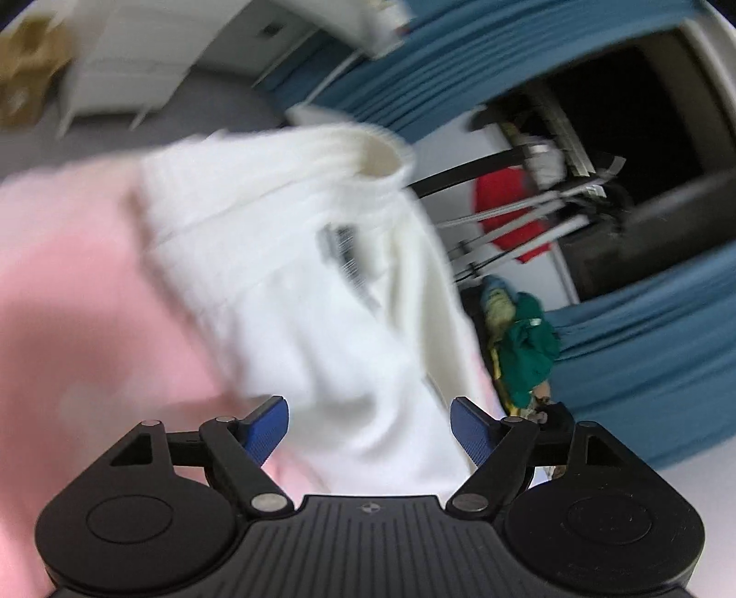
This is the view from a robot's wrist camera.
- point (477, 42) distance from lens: 1.19 m
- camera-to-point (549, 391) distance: 1.59 m
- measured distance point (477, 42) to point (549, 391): 1.80 m
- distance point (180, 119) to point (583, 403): 2.47 m
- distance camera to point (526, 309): 1.38 m
